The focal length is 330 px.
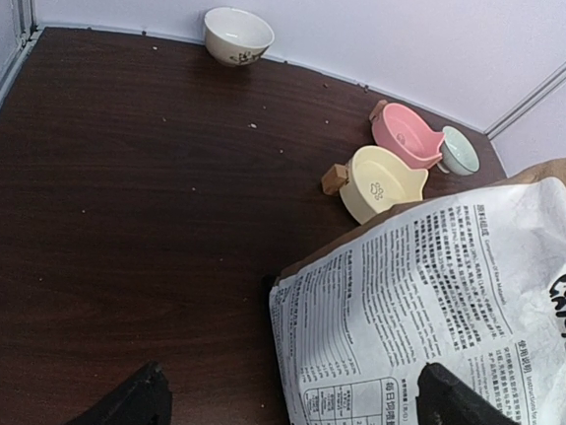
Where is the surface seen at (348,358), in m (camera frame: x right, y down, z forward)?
(0.045, 0.101, 0.211)

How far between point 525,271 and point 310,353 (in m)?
0.161

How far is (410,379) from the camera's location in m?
0.179

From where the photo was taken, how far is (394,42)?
58.4cm

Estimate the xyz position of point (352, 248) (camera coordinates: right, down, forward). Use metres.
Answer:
(0.051, 0.027, 0.238)

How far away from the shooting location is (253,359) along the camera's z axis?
315 millimetres

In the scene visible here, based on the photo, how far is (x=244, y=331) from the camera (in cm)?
32.6

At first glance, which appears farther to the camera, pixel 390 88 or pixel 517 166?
pixel 517 166

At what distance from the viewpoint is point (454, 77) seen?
67.3 cm

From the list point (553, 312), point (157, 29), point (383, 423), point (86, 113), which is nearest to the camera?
point (553, 312)

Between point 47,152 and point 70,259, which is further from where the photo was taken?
point 47,152

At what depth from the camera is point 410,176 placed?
47.5 centimetres

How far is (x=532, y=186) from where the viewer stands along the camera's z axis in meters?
0.161

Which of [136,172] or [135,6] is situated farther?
[135,6]

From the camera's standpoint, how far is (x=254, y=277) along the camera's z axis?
1.178 ft

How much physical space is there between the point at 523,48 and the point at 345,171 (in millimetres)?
623

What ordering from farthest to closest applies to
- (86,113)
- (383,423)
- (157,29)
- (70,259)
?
(157,29), (86,113), (70,259), (383,423)

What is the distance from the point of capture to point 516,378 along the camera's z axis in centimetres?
13.5

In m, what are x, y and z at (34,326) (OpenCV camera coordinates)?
(-0.234, 0.107, 0.239)

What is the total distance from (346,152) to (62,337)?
1.519ft

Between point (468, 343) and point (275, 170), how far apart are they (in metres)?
0.330

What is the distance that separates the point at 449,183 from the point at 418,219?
49.3 centimetres

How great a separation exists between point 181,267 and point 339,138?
1.083ft
